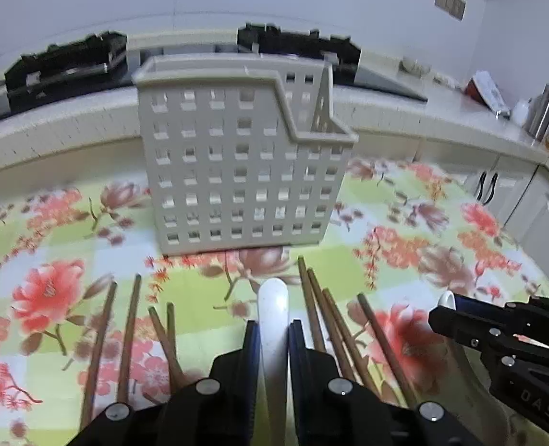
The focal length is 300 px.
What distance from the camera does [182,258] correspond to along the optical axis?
0.775 ft

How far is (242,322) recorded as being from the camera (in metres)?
0.197

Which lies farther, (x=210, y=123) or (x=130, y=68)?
(x=130, y=68)

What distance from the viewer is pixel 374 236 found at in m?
0.290

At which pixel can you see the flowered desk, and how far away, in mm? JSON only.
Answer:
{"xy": [36, 249], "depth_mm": 219}

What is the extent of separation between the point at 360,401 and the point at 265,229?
0.592ft

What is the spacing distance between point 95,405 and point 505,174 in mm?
910

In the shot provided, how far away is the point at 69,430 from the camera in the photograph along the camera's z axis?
0.113 metres

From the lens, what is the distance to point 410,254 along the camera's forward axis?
277mm

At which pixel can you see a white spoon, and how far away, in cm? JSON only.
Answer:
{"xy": [274, 374], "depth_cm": 10.7}

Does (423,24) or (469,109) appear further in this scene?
(423,24)

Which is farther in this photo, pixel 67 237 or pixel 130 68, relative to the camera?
pixel 130 68

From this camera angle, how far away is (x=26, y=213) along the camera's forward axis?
0.256 meters

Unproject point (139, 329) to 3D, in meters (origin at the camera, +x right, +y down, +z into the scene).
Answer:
(-0.095, 0.071, 0.180)

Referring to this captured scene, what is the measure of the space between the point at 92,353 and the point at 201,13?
857mm

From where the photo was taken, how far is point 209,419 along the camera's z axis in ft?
0.218

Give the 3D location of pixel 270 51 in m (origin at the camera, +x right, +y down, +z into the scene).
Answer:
(-0.007, -0.314, 0.473)

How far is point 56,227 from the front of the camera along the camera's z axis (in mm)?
246

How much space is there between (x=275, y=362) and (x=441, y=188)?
1.363 feet
